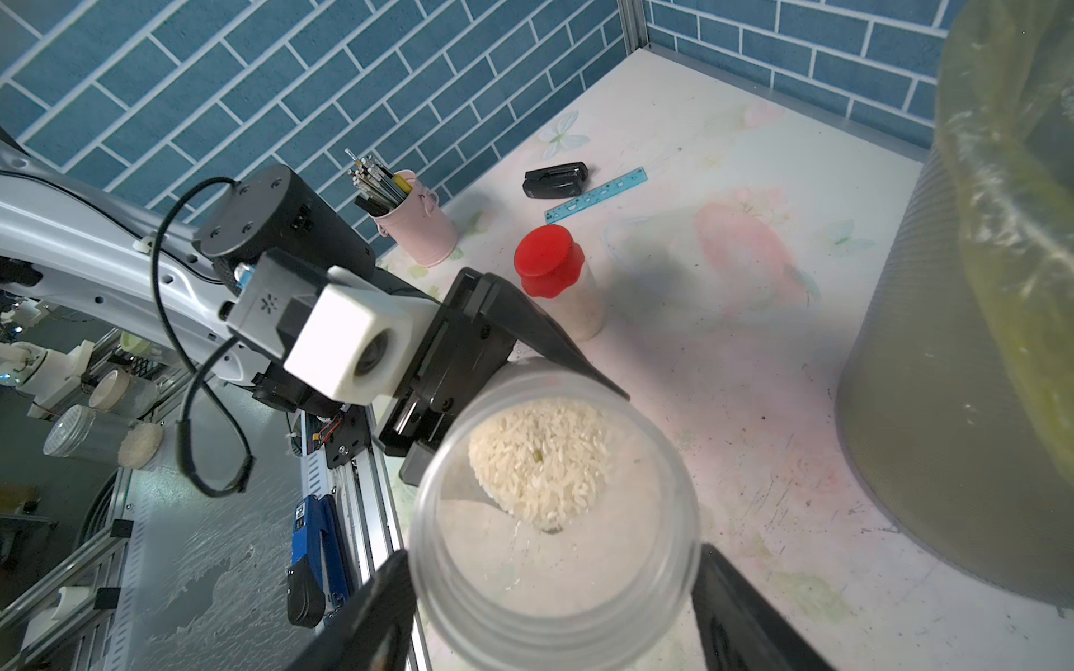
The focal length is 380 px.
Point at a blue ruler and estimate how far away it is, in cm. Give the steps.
Location: (609, 189)
Endpoints: (545, 219), (645, 173)
Apparent size = √((645 − 545)² + (219 − 173)²) = 110 px
Physical size ≈ 16.1 cm
Depth = focal length × physical size ÷ apparent size = 380 × 16.1 ÷ 110 = 55.6 cm
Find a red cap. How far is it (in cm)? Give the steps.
Location: (550, 257)
Endpoints: (527, 235), (566, 287)
Apparent size = √((566 − 527)² + (287 − 235)²) = 65 px
Physical size ≈ 6.8 cm
Depth = focal length × physical size ÷ apparent size = 380 × 6.8 ÷ 65 = 39.8 cm
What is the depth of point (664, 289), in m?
0.465
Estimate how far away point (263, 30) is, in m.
0.518
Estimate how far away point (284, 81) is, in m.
0.561
